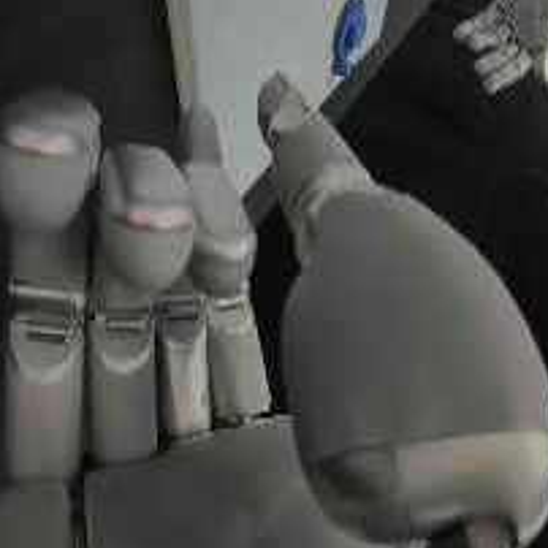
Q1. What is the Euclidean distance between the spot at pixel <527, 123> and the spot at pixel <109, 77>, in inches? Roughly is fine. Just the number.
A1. 53

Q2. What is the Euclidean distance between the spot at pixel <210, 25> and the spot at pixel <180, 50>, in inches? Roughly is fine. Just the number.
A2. 1

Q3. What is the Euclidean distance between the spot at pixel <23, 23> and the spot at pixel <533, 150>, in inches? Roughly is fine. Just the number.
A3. 52

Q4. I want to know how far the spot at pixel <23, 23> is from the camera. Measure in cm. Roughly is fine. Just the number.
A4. 11

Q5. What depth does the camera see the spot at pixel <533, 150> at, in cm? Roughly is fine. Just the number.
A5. 100

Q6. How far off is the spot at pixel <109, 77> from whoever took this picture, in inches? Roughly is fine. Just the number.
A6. 6

